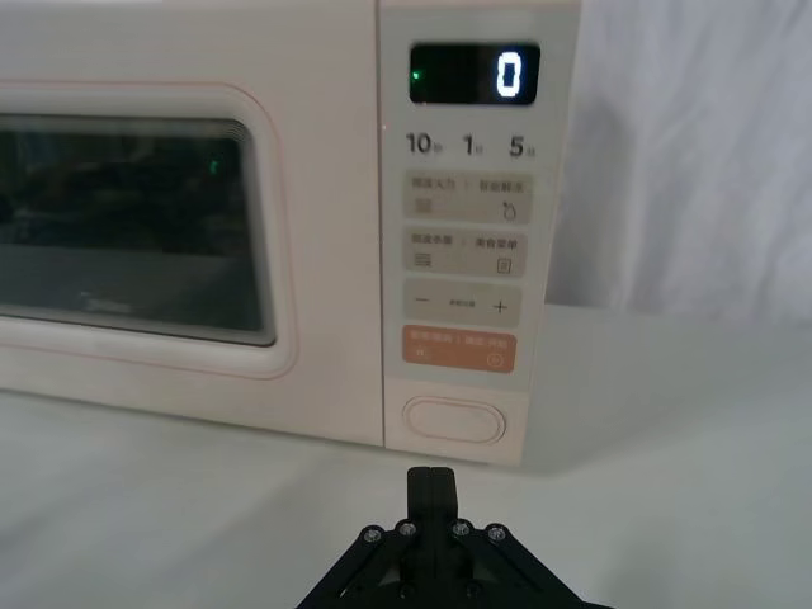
Range to the orange key at (459, 349)?
~26.0 centimeters
Range to the button at (454, 420)?
~28.1 centimeters
Range to the dark display at (473, 74)?
~20.3 centimeters
Range to the microwave door at (190, 230)?
~26.9 centimeters
How much length does the orange key at (459, 349) have?
~5.8 centimeters
Roughly how long would you say the button at (454, 420) is?
~5.8 centimeters
